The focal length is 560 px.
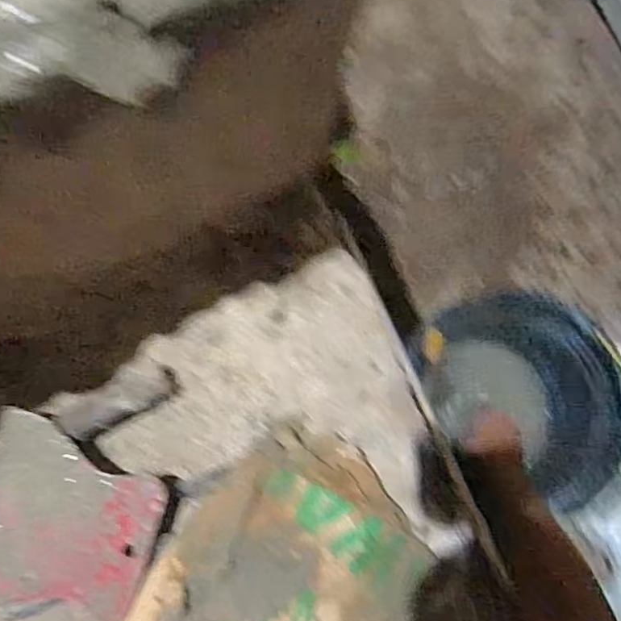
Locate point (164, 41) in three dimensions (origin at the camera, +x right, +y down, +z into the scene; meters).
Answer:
(-0.045, -0.079, 0.179)

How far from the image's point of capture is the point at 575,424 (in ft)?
2.62

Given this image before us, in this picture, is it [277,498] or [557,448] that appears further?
[557,448]

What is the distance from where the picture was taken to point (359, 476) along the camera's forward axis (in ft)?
1.14

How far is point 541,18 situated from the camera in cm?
103.7

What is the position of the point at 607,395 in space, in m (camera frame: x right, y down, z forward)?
(0.374, 0.114, 0.745)

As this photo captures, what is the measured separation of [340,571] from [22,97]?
0.990 ft

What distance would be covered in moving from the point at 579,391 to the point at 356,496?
0.55 metres

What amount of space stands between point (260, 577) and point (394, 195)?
733 millimetres

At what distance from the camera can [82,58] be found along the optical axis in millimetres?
170

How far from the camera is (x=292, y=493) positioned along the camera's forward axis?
0.33 m

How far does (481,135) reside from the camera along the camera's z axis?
37.49 inches

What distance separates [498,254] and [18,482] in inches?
32.10

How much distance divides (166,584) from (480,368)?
682mm

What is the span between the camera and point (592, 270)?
93.8cm

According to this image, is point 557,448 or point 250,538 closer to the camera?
point 250,538

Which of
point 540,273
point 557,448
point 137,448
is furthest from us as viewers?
point 540,273

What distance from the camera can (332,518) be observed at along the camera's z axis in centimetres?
33.7

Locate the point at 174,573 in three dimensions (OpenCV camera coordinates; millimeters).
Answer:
(-85, 164, 326)

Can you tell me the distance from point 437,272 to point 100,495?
747 millimetres

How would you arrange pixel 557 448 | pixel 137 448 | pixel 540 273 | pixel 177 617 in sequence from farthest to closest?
pixel 540 273, pixel 557 448, pixel 137 448, pixel 177 617

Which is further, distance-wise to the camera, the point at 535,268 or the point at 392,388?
the point at 535,268

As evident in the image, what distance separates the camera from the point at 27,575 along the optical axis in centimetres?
32.5
